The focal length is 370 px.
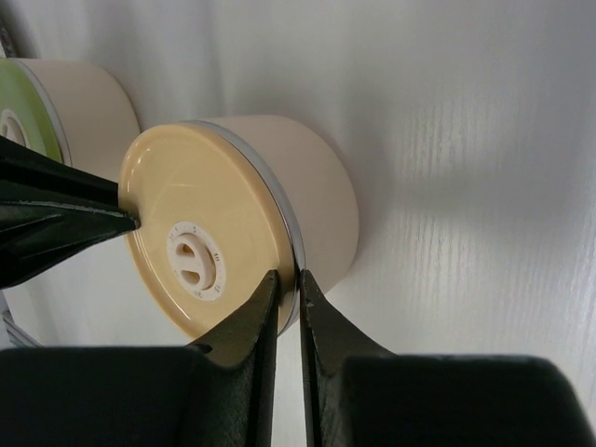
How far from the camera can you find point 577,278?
14.6 centimetres

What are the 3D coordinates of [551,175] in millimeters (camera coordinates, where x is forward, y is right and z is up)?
(140, 99, 20)

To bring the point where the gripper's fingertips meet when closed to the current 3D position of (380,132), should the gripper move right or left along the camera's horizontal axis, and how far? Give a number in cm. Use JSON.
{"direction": "right", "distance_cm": 4.3}

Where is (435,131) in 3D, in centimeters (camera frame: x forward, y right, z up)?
(16.0, 6.1, 4.2)

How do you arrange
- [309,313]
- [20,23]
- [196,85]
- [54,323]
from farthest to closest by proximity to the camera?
[54,323]
[20,23]
[196,85]
[309,313]

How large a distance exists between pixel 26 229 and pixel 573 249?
248 millimetres

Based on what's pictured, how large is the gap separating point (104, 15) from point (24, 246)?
187mm

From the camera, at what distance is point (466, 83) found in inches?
5.80

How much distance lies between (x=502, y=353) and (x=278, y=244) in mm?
123

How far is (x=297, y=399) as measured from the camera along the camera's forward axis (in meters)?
0.28

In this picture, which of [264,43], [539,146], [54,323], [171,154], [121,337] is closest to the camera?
[539,146]

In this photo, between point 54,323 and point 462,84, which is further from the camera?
point 54,323

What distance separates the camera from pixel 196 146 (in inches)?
6.04

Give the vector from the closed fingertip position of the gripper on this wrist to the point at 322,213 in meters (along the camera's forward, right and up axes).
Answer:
(0.014, 0.015, 0.026)

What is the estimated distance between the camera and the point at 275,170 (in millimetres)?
148

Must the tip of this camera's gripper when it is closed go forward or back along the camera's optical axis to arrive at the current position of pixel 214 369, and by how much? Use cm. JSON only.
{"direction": "back", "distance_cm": 11.1}

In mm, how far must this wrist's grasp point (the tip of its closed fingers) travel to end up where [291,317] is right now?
18

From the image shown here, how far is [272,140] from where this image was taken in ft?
0.53

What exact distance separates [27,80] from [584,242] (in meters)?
0.31

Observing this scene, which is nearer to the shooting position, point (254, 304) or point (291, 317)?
point (254, 304)

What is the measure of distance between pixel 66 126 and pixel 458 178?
0.24 meters

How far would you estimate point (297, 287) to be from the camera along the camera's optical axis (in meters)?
0.15

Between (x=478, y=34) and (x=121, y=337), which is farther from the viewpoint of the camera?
(x=121, y=337)

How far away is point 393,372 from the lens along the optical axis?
33 mm

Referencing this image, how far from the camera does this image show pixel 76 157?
245mm

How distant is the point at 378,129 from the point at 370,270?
0.250ft

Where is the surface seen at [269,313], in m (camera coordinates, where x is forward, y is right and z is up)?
(0.101, -0.008, -0.024)
